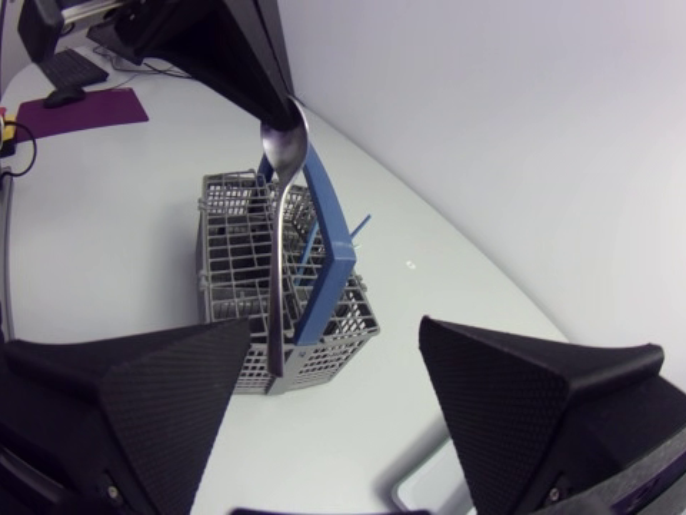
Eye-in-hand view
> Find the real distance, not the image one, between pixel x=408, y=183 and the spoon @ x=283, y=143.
Approximately 77 centimetres.
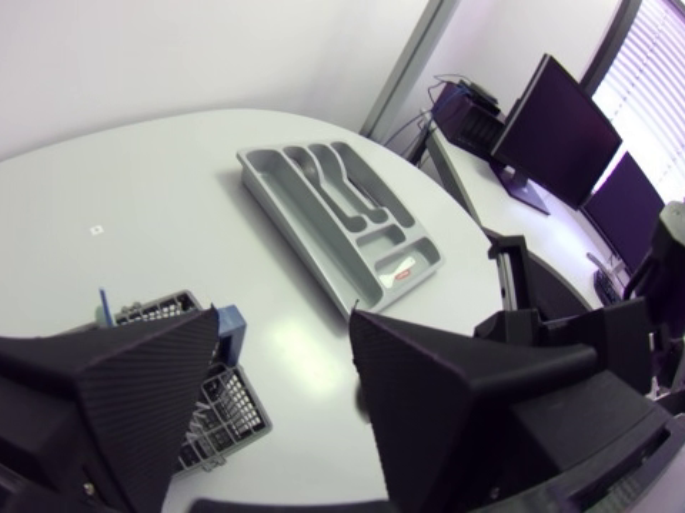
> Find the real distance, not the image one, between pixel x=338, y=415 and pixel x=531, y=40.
Approximately 210 centimetres.
